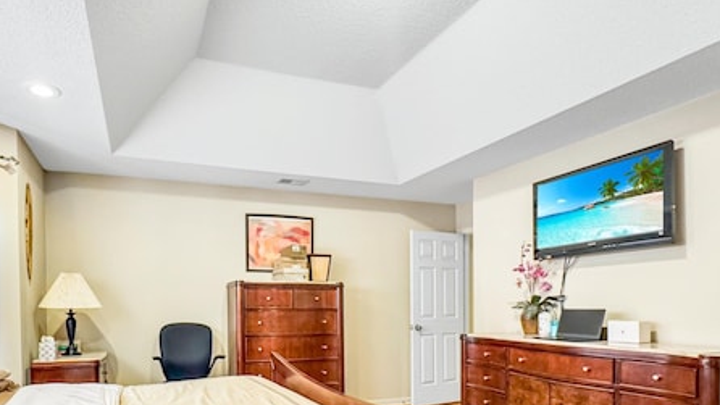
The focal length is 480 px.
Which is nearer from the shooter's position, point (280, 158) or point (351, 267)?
point (280, 158)

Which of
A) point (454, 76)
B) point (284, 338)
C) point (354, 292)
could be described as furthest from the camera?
point (354, 292)

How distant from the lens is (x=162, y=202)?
4487 millimetres

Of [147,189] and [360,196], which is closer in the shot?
[147,189]

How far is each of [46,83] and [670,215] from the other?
11.9ft

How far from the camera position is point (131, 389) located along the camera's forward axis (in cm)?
230

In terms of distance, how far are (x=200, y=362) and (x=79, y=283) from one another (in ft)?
4.12

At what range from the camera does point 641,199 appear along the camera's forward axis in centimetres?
323

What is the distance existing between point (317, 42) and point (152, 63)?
117 centimetres

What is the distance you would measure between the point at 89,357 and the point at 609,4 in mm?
4117

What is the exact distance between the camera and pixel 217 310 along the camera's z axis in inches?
180

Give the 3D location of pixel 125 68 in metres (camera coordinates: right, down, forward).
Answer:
(-1.33, -0.76, 2.62)

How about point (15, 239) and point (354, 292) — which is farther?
point (354, 292)

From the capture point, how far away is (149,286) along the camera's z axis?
432cm

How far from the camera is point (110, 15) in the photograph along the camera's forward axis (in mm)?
2026

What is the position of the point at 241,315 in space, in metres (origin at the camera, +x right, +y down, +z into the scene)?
(-1.07, 1.01, 4.17)

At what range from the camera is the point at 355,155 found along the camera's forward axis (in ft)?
14.7

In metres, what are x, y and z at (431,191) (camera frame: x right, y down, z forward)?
(0.74, -0.11, 5.23)

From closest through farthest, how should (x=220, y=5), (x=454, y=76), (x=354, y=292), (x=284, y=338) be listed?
(x=220, y=5)
(x=454, y=76)
(x=284, y=338)
(x=354, y=292)

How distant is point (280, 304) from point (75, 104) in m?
2.44

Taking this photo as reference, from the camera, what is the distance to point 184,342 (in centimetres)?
418

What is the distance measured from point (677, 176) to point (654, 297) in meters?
0.76

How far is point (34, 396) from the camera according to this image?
1920mm
